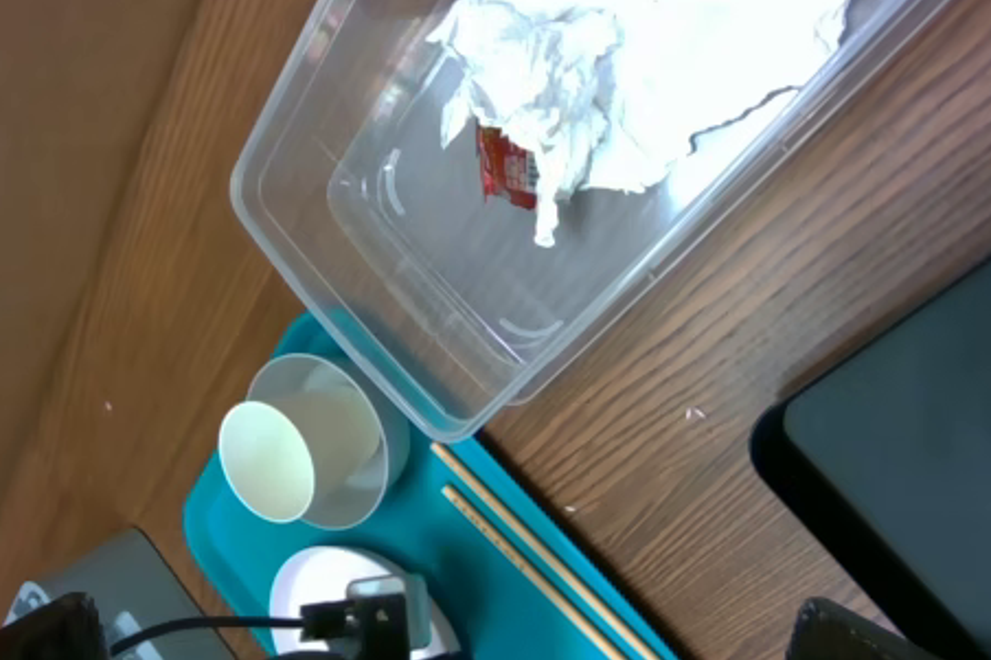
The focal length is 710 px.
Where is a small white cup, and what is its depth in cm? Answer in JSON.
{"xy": [301, 441], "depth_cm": 41.0}
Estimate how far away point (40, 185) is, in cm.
52.4
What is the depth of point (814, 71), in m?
0.304
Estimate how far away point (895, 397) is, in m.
0.328
